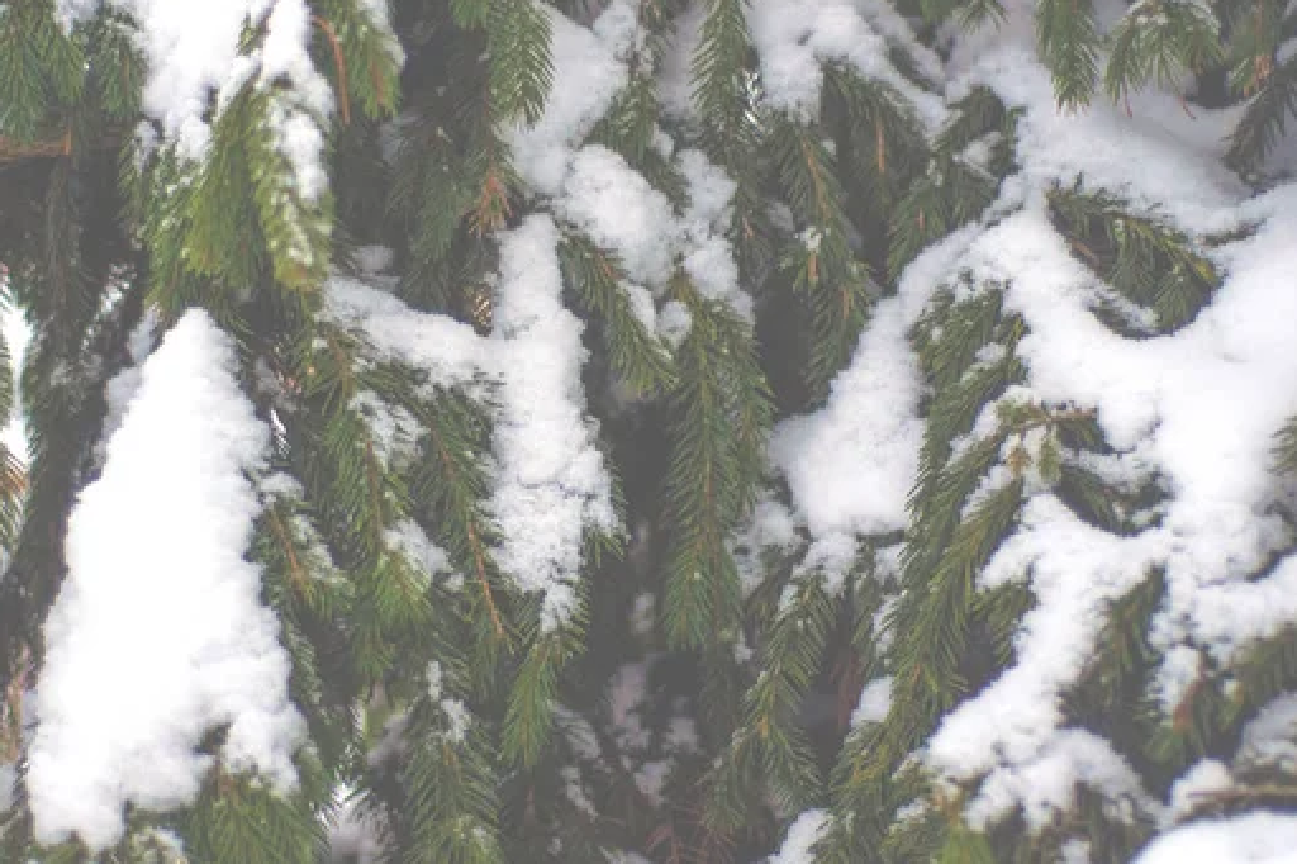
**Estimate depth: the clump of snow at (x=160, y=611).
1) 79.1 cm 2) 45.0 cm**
1) 79.1 cm

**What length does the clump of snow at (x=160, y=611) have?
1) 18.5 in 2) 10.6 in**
2) 10.6 in

